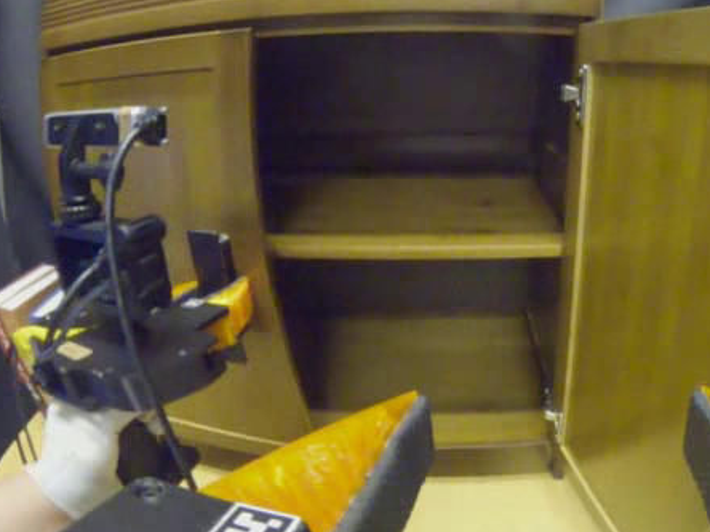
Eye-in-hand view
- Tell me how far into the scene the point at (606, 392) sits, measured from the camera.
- 381 mm or so.
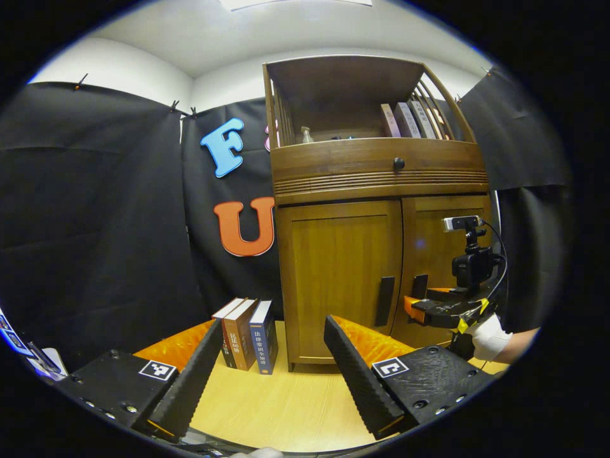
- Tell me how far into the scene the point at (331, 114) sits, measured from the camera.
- 718 mm or so.
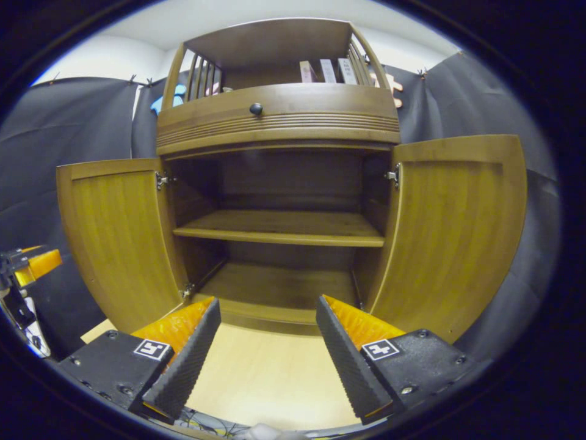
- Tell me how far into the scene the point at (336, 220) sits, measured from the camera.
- 553 mm or so.
